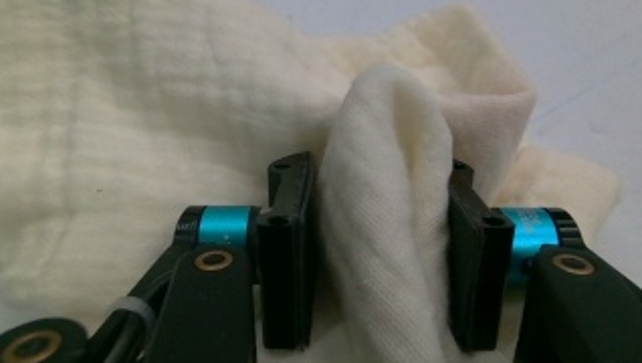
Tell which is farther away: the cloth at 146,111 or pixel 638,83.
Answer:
pixel 638,83
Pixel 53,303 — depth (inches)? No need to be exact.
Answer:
4
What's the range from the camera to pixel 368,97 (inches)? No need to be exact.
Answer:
4
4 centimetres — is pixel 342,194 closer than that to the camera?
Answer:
no
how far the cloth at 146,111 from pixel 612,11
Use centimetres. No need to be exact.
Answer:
19
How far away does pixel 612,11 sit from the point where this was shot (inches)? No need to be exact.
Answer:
7
